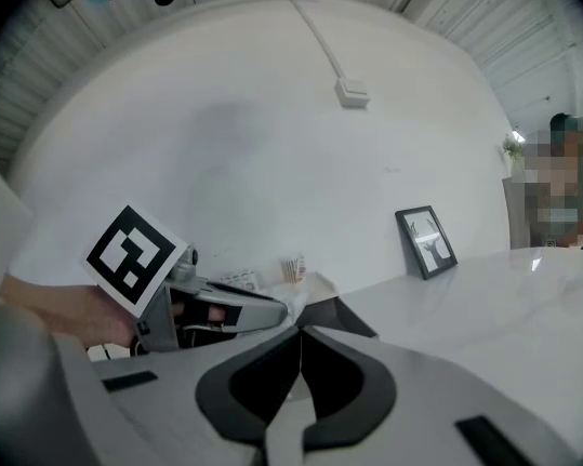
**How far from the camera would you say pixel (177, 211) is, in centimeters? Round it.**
approx. 38 centimeters

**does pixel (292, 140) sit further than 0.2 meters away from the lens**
yep

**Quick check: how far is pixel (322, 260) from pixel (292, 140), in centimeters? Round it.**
approx. 33 centimeters

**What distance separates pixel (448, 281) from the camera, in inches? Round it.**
approx. 11 inches

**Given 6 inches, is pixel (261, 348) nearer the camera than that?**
yep

